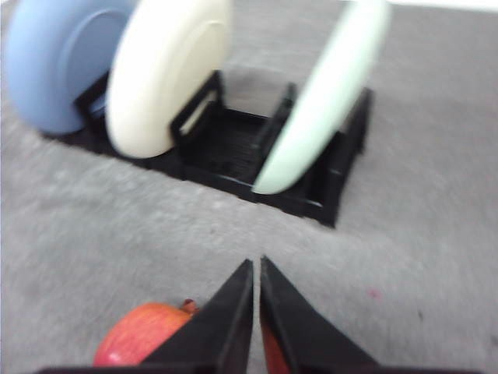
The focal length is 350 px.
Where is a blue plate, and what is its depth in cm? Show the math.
Pixel: (63, 42)
Endpoints: (8, 33), (105, 72)
Apparent span = √((105 − 8)² + (72 − 33)²) = 105 px
Real span ≈ 10.8 cm
Distance from the camera = focal length × real span / apparent span = 350 × 10.8 / 105 = 36.0 cm
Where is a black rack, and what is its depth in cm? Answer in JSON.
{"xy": [222, 155], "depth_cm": 40.8}
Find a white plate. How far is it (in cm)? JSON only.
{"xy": [173, 44], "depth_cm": 28.7}
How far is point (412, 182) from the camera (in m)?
0.36
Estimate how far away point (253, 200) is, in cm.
36.5
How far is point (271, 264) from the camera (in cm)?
12.1
